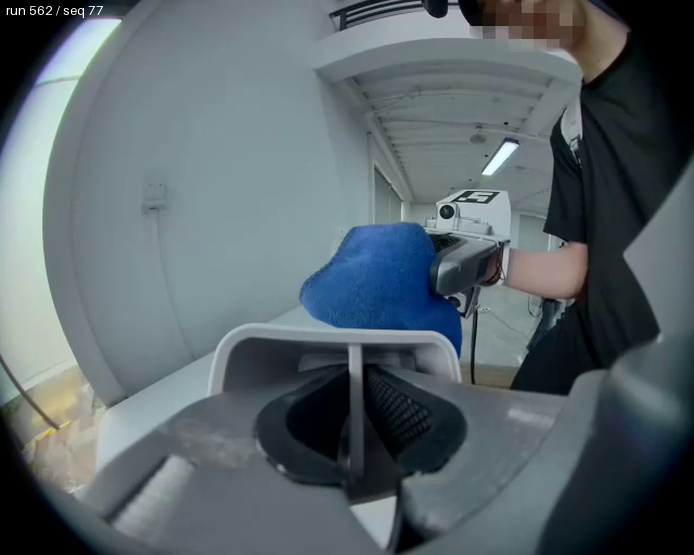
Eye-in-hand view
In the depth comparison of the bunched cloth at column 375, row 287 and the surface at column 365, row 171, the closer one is the bunched cloth at column 375, row 287.
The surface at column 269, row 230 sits 70.5 centimetres from the camera.
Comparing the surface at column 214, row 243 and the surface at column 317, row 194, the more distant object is the surface at column 317, row 194.
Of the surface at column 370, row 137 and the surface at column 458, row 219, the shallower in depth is the surface at column 458, row 219.
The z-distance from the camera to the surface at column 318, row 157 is 91.2 centimetres.
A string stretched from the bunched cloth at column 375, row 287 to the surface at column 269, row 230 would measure 77.8 centimetres.
